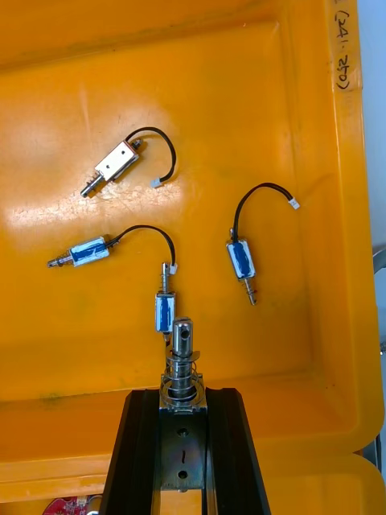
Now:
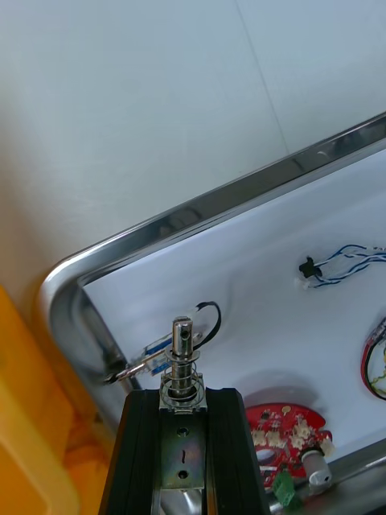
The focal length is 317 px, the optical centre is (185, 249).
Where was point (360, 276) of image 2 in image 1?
out of view
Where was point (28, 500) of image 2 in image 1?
[316, 418]
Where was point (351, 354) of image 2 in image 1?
out of view
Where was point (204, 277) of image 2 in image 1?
out of view
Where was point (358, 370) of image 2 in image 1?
out of view
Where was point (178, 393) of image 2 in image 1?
moved
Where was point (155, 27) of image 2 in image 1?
out of view
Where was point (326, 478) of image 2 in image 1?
out of view
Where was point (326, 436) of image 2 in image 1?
out of view
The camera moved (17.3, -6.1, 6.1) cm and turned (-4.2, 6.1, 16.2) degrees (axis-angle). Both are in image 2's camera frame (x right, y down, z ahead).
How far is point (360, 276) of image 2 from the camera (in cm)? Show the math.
Same point in image 1: out of view, so can't triangulate
Estimated depth: about 21.1 cm
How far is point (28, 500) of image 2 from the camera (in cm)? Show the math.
Same point in image 1: (316, 418)
Lens distortion: small
With the camera's turn undone = (316, 418) rotated by (4.2, -6.1, -16.2) degrees = (310, 348)
Disparity in x = 310 - 28 = 282 px
Pixels from centre = 310 - 185 = 125 px
Depth = (focal length * move right - pixels from centre * move ahead) / disparity = (317 * 17.3 - 125 * 6.1) / 282 = (5484.1 - 762.5) / 282 = 4721.6 / 282 = 16.7 cm
